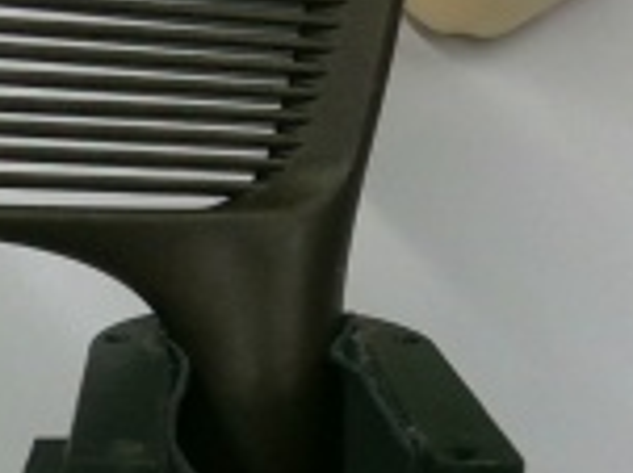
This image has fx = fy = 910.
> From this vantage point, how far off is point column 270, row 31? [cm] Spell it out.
ten centimetres
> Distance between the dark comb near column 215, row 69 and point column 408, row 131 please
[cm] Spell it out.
fifteen centimetres
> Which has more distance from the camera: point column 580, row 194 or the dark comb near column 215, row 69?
point column 580, row 194
